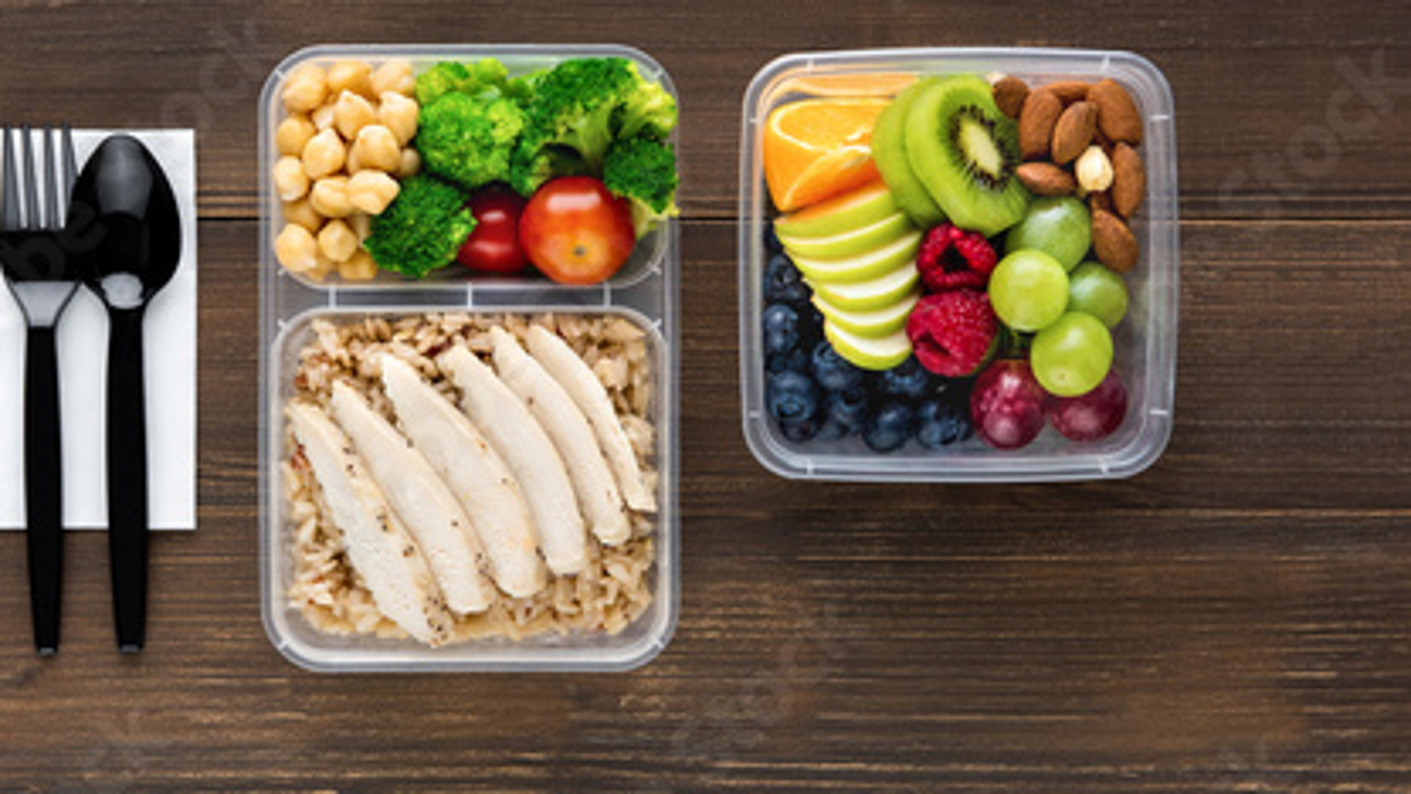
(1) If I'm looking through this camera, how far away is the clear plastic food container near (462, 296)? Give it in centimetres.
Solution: Roughly 58.1 cm
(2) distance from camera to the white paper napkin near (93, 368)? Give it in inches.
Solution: Roughly 23.1 in
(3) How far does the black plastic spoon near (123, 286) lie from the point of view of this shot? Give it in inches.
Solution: Roughly 22.8 in
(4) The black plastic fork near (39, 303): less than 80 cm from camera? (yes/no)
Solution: Yes
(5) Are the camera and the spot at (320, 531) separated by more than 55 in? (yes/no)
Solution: No
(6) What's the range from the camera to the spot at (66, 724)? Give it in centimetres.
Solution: Roughly 59.6 cm
